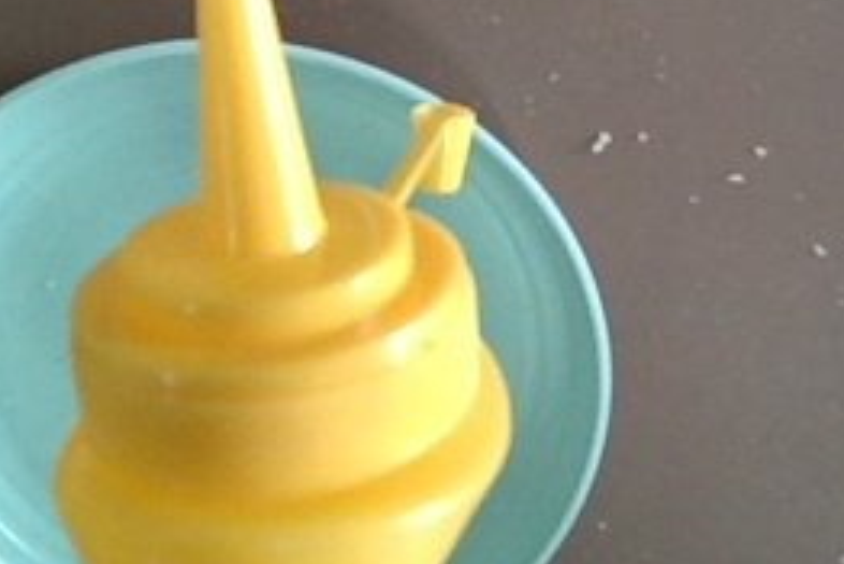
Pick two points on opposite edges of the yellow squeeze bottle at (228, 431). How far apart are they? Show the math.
Real size ~ 3.6 cm
Edges: (79, 379), (468, 515)
Size in pixels = sqrt((468 - 79)**2 + (515 - 379)**2) = 412 px
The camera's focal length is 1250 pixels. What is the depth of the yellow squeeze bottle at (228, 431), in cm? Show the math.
Depth = focal length * real size / size in pixels = 1250 * 3.6 / 412 = 10.9 cm
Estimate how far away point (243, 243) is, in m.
0.109
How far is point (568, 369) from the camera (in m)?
0.333
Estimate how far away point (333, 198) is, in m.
0.117
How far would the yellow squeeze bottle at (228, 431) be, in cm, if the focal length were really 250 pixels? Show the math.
Depth = focal length * real size / size in pixels = 250 * 3.6 / 412 = 2.2 cm
